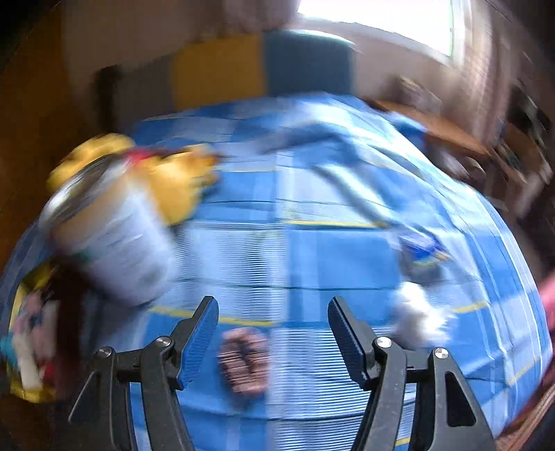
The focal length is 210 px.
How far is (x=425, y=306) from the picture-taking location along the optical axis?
181mm

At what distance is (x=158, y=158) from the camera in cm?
28.7

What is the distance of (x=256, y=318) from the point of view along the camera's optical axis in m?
0.226

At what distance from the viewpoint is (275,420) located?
15.0cm

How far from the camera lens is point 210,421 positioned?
0.485ft

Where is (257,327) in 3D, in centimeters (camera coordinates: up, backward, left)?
(-9.3, -21.9, 1.6)

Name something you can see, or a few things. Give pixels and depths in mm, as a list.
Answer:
- brown scrunchie (246, 361): 184 mm

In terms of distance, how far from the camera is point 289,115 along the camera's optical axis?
0.523 meters

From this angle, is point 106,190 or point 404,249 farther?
point 404,249

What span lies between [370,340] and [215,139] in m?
0.590

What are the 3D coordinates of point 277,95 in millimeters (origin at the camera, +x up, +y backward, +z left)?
(561, -676, -18)

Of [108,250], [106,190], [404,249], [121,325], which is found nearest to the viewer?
[106,190]

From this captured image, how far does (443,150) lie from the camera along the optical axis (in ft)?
2.127

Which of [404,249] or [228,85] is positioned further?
[228,85]

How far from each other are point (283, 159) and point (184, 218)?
0.246 meters

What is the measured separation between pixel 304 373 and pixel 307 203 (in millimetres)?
251

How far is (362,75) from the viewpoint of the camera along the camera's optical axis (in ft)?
2.636

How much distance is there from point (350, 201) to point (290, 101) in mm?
480
